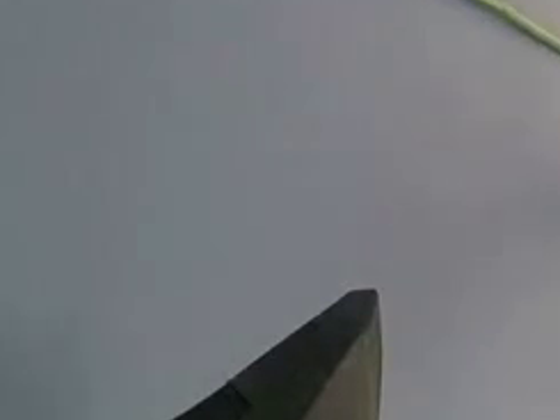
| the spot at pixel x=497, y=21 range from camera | 28.3 centimetres |
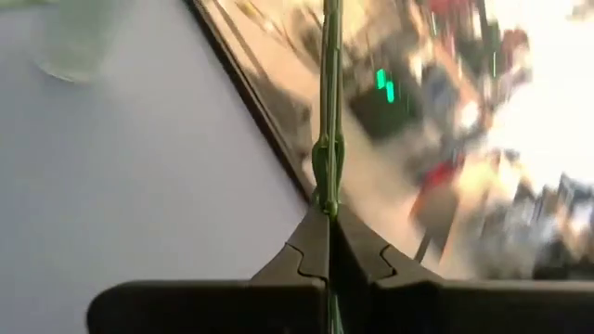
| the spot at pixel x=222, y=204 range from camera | 35.1 centimetres |
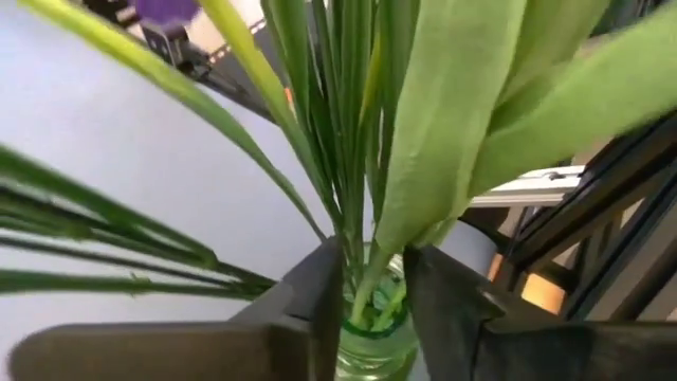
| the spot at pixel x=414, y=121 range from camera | 8.0 centimetres |
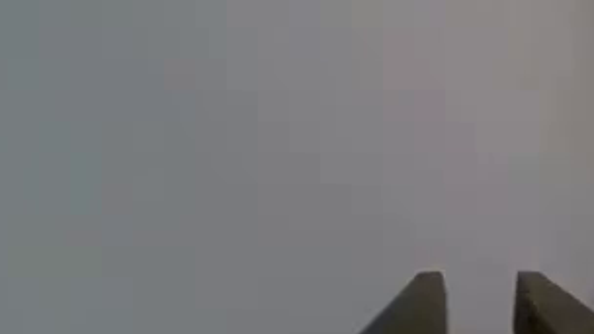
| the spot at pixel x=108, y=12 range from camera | 22.9 centimetres |
